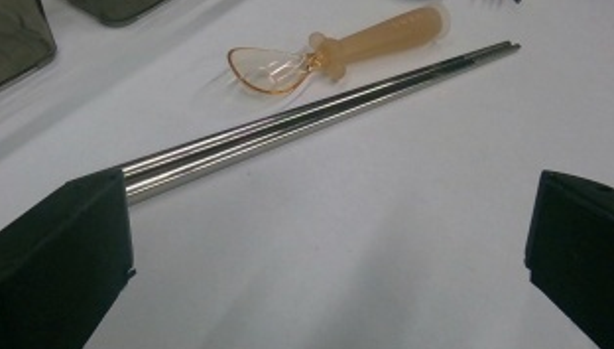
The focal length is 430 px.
Using depth, how far is the spot at x=290, y=109 from the translucent amber short-handled spoon at x=335, y=48 (centimeters)? Answer in JSON.

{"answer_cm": 4}

How far away does the spot at x=298, y=34 sit from the point where this was shot (centimeters)? Answer in JSON.

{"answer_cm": 23}

What's the distance from my viewpoint to the translucent amber short-handled spoon at x=335, y=48 (centimeters)? Answer in JSON.

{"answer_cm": 20}

The spot at x=290, y=109 further away than the spot at x=309, y=4? Answer in JSON.

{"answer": false}

